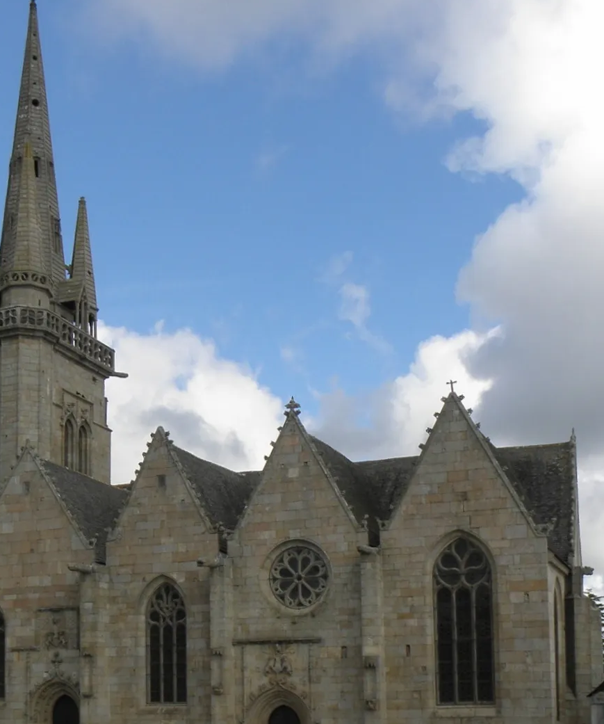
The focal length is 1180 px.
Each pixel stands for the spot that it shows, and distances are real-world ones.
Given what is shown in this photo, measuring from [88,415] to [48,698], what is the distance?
25.5 meters

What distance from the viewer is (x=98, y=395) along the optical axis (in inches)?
2578

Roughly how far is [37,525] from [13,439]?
55.6 ft

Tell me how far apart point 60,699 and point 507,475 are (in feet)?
56.0

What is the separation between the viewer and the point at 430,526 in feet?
118

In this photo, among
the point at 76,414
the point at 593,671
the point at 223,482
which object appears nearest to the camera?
the point at 593,671

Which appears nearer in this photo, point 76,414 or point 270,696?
point 270,696

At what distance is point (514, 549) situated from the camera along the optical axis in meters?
34.6

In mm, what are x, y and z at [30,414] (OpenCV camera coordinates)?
(-13450, 2586, 58269)

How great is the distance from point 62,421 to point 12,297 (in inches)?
272

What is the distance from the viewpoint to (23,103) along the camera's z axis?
224ft

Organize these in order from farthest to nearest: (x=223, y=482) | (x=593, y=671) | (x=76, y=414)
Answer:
(x=76, y=414) → (x=223, y=482) → (x=593, y=671)

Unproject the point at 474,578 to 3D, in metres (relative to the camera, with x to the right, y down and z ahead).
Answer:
(5.12, 6.45, 35.25)

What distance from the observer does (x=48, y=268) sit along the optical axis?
6405cm

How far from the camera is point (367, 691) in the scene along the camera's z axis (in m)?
34.7

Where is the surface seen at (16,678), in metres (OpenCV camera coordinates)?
(-9.87, 10.93, 40.33)

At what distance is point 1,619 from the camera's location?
41.6 m

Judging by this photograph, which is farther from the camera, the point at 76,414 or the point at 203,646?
the point at 76,414

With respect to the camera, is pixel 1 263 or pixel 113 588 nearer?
pixel 113 588

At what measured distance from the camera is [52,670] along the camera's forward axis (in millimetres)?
39825

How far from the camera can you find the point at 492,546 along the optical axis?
35.0 m

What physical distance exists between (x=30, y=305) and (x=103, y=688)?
27.0 metres

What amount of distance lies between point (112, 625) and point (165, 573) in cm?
262
